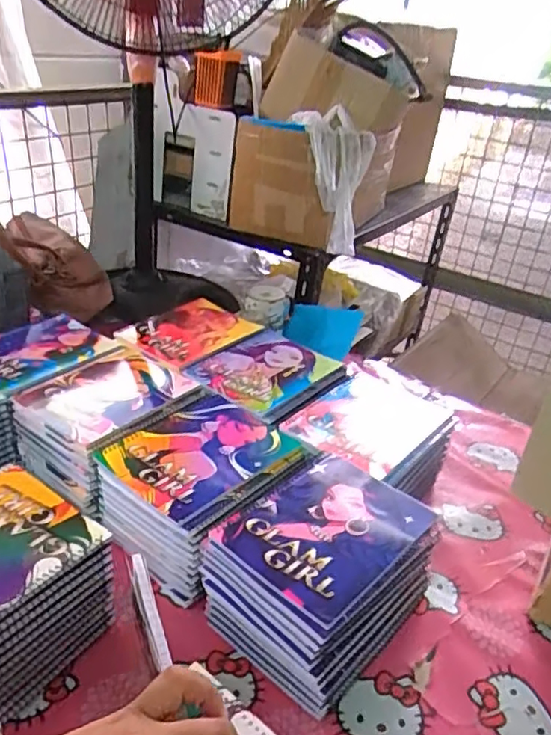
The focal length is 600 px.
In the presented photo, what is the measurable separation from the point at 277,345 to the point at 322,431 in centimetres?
22.6

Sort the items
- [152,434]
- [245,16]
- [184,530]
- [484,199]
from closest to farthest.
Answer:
[184,530], [152,434], [245,16], [484,199]

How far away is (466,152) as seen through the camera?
174.1 centimetres

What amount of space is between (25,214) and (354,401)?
790mm

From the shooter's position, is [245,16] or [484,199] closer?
[245,16]

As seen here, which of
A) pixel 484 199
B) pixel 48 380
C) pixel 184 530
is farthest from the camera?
pixel 484 199

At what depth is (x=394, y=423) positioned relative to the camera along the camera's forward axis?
788 millimetres

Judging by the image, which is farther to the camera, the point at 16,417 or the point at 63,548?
the point at 16,417

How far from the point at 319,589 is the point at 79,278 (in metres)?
0.750

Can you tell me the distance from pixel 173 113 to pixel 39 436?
82.3 cm

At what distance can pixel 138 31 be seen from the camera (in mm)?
950

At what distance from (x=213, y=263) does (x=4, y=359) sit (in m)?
0.945

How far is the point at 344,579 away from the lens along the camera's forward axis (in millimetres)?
545

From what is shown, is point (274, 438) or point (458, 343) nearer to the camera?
point (274, 438)

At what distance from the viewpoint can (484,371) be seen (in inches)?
74.44

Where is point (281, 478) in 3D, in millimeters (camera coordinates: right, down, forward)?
(6, 125, 665)

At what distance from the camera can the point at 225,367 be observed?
2.812 feet

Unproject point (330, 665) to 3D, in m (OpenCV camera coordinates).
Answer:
(0.049, 0.266, 0.529)

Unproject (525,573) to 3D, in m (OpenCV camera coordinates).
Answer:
(0.300, 0.248, 0.729)

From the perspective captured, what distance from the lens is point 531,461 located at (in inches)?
22.22

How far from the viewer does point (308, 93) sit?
118.2cm

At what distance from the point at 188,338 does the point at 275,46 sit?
0.797m

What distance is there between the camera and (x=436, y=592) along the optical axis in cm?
68.5
